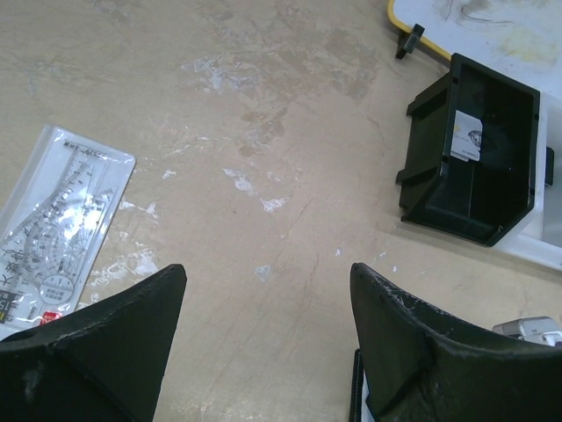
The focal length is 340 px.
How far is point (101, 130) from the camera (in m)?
0.321
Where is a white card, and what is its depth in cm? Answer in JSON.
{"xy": [465, 136], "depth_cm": 43.0}
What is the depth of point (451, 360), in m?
0.060
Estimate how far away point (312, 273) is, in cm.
35.7
